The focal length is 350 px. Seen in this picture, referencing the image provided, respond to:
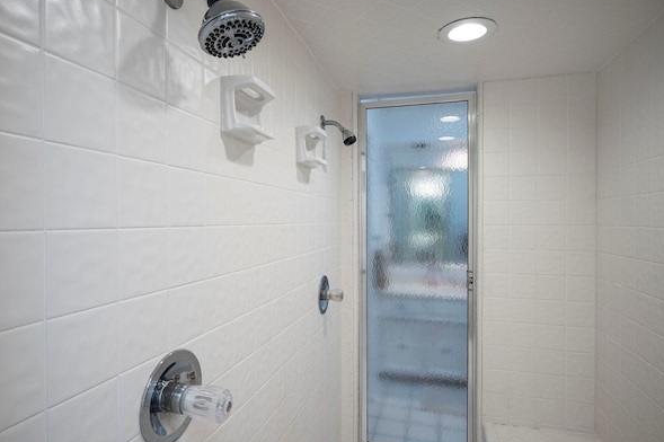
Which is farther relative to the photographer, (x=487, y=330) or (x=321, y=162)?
(x=487, y=330)

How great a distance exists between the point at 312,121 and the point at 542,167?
125 cm

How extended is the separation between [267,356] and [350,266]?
1.05 metres

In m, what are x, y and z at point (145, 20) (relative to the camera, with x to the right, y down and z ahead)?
(-0.33, -0.35, 0.61)

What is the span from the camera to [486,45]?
4.96 ft

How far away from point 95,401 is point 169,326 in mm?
177

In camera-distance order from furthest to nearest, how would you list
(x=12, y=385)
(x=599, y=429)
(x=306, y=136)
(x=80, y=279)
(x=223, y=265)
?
(x=599, y=429) > (x=306, y=136) > (x=223, y=265) > (x=80, y=279) > (x=12, y=385)

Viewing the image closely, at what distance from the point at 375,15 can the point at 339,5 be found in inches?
5.8

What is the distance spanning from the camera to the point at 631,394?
4.78ft

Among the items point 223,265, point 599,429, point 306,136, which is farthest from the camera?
point 599,429

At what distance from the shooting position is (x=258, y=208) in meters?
1.04

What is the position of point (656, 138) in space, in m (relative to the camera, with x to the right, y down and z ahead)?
(1.20, -0.31, 1.32)

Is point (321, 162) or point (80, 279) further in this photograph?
point (321, 162)

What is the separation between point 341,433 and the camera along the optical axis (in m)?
2.06

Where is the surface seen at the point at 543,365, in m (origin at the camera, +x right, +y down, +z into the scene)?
(1.12, 0.77, 1.86)

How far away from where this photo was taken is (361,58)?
1614 mm

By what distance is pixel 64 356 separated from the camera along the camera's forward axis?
1.53 feet

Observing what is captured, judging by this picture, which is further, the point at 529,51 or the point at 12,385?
the point at 529,51

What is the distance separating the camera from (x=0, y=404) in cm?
39

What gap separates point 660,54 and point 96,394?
6.37ft

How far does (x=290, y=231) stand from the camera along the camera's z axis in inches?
50.7

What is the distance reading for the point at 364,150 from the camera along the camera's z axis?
6.95 ft

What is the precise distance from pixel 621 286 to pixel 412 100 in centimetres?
139
